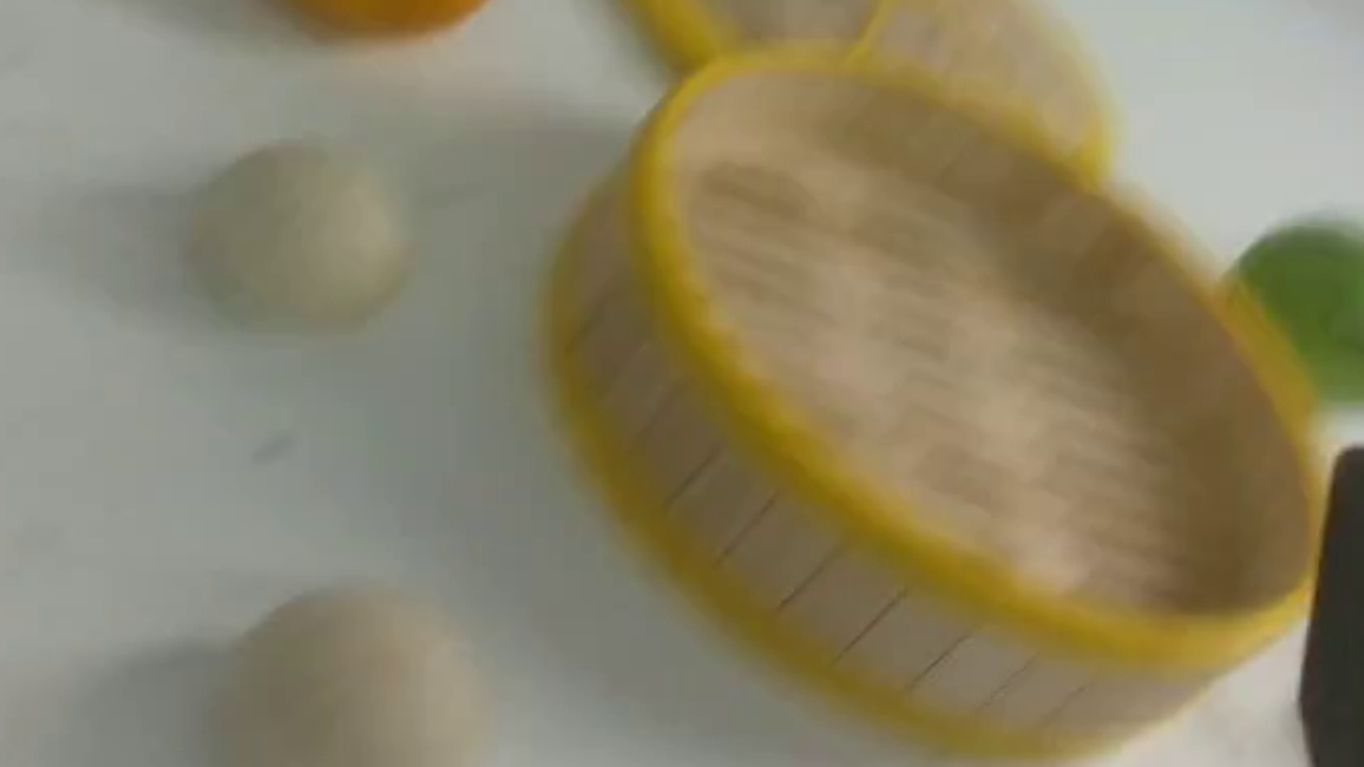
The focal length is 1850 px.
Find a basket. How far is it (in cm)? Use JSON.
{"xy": [852, 505], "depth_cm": 40.5}
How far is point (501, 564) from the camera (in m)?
0.432
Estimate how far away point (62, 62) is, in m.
0.479
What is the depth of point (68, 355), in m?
0.417
